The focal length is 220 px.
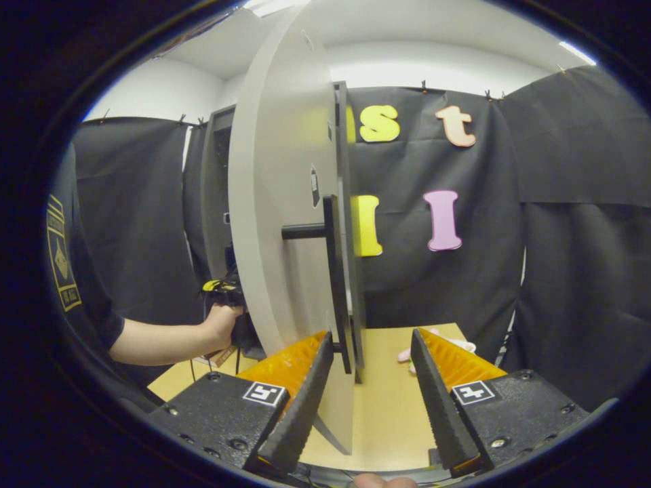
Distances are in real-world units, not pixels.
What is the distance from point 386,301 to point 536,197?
0.840 metres

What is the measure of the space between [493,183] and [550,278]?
536mm

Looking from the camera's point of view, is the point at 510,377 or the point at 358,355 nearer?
the point at 510,377

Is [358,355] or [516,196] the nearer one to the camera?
[358,355]

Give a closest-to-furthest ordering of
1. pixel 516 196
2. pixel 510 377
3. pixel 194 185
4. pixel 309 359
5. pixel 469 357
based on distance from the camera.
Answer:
pixel 510 377 → pixel 469 357 → pixel 309 359 → pixel 516 196 → pixel 194 185

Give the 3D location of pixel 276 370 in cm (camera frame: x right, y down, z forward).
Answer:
(-2.9, 7.2, 9.2)

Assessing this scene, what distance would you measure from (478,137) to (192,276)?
5.284 feet

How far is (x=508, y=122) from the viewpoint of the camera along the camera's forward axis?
58.3 cm

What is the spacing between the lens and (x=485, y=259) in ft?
2.419

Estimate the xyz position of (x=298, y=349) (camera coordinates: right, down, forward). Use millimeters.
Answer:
(-19, 72, 118)

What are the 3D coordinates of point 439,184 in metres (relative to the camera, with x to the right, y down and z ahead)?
(0.455, -0.288, 0.771)

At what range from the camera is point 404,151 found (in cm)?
79.6

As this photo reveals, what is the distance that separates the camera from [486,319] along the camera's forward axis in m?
0.760

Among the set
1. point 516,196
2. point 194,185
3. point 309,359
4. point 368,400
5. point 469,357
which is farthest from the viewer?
point 194,185

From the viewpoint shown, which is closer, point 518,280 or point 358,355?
point 358,355

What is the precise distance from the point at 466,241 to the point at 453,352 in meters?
0.845

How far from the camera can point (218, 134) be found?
44.3 centimetres

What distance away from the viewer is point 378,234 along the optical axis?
2.749 feet

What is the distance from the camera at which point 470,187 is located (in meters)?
0.728

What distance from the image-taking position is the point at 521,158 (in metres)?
0.582

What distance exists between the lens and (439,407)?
0.172 ft

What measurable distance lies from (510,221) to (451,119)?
59.8 centimetres

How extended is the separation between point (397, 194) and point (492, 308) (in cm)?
75.6
